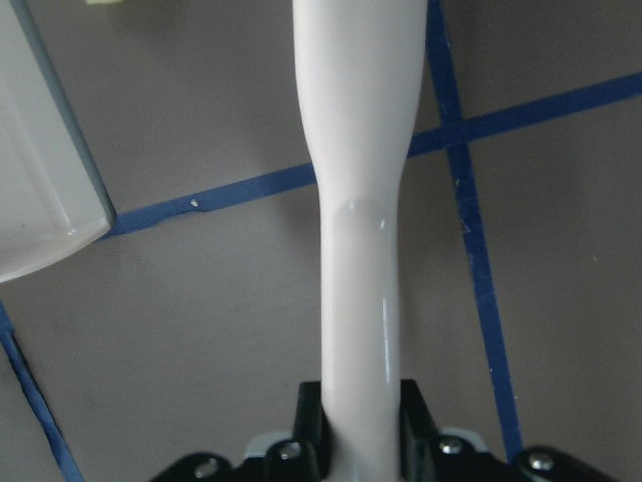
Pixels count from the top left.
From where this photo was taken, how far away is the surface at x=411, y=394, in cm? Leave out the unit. 14.6
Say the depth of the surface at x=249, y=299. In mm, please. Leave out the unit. 230
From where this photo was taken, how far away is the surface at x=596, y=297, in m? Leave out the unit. 0.227
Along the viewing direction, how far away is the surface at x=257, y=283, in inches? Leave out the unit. 9.0
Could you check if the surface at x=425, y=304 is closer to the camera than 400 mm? yep
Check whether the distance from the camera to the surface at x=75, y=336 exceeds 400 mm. nope
